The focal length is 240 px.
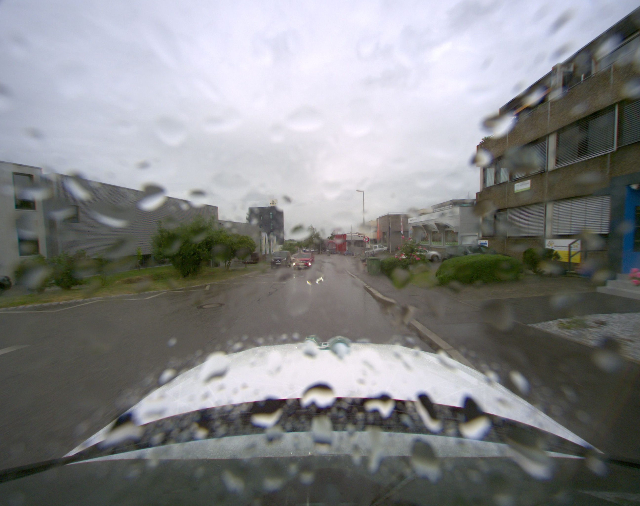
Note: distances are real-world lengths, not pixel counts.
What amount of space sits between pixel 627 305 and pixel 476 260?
4.02 m

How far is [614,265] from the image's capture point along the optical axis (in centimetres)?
649

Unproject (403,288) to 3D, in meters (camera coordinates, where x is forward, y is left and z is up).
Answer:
(8.50, -2.81, -1.29)

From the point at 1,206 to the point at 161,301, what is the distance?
2005cm

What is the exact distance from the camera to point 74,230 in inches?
774

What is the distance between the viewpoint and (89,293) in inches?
367

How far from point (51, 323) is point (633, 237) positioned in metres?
14.6

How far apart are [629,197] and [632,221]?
0.64 metres

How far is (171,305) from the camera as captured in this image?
7.35 meters

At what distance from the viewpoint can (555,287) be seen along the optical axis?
7.20m

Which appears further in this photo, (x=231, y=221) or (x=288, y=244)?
(x=288, y=244)

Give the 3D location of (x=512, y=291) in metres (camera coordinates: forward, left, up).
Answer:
(7.21, -5.65, -1.18)

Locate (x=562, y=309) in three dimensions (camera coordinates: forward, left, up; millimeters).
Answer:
(5186, -5150, -1236)

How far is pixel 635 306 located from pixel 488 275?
155 inches

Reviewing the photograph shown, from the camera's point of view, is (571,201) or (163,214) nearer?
(571,201)

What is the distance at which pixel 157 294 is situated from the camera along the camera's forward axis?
30.8 feet

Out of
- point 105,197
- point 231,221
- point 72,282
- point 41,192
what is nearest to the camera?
point 72,282

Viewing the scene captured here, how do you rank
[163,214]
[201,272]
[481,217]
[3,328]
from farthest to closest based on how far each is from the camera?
[163,214]
[481,217]
[201,272]
[3,328]

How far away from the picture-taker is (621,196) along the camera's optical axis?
6295 millimetres

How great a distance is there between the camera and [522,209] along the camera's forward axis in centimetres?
1338

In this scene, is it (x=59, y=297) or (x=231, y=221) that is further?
(x=231, y=221)

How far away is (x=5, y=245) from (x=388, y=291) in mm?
26525

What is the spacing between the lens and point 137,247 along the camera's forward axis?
25049 mm
